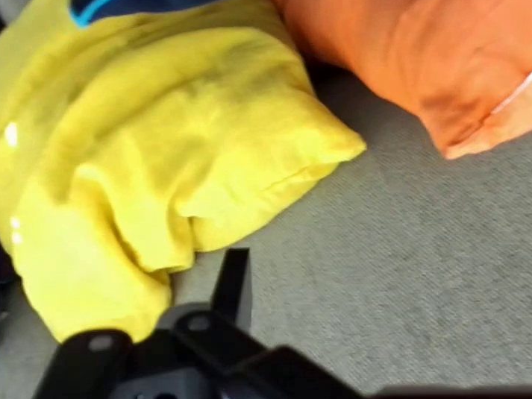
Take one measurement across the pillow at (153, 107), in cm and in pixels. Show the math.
Physical size ≈ 35.2 cm
Edges: (0, 239), (272, 6)
Apparent size = √((272 - 0)² + (239 - 6)²) = 358 px
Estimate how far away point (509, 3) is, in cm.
33.1
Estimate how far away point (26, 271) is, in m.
0.508
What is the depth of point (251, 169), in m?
0.447
